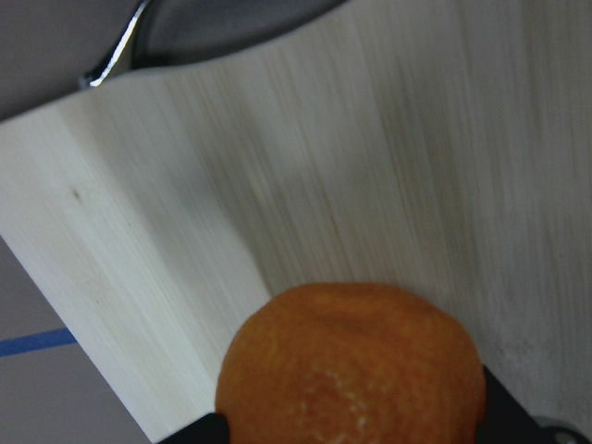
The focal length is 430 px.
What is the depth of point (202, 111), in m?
0.130
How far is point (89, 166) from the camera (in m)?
0.146
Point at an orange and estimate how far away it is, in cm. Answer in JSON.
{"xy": [338, 363], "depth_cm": 10.8}
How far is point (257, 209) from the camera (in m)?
0.142
